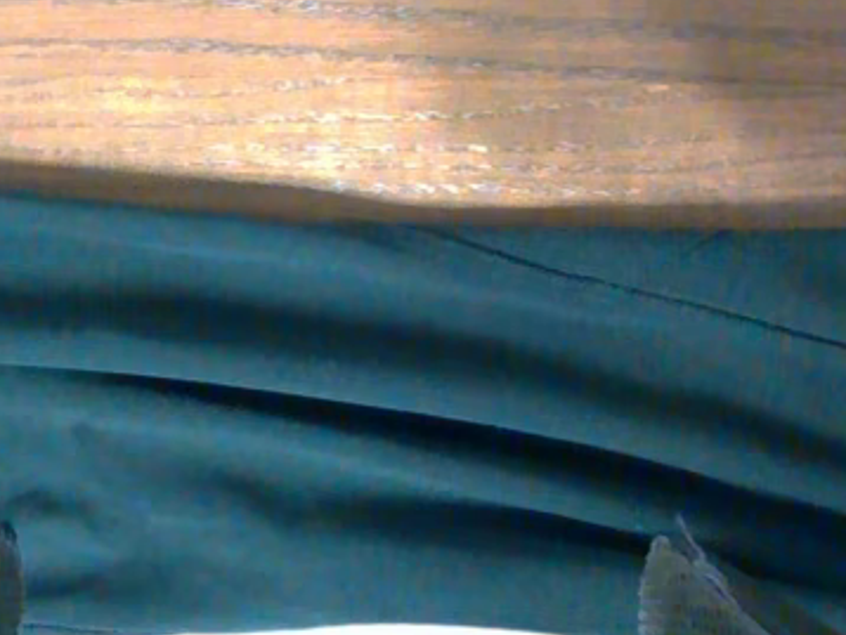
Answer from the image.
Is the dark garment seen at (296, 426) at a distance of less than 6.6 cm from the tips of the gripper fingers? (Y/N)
N.
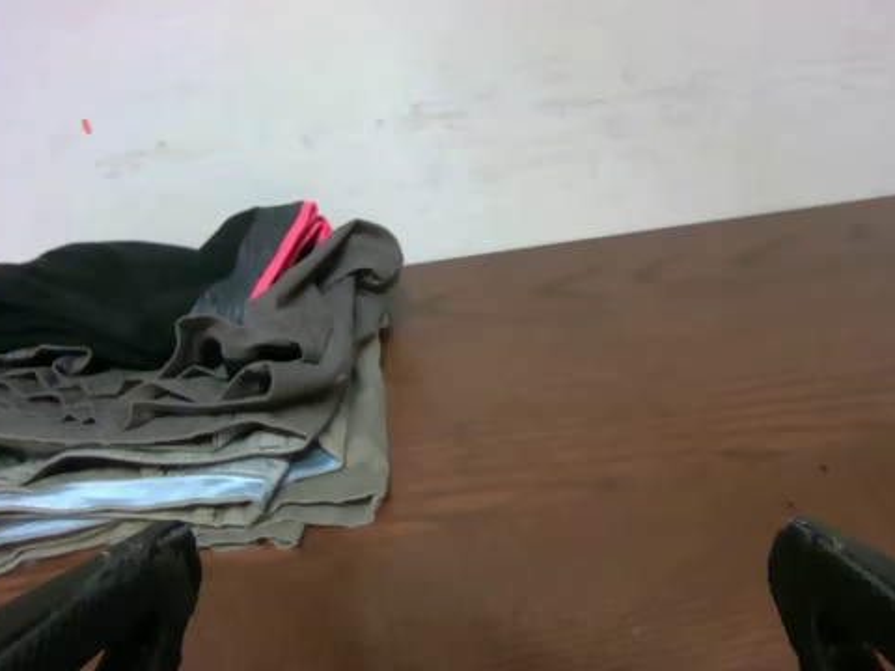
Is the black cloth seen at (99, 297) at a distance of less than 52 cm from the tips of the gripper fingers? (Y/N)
Y.
